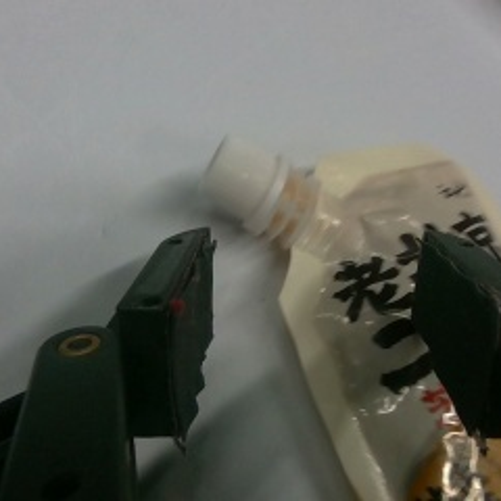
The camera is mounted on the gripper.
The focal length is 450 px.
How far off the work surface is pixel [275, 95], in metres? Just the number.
0.000
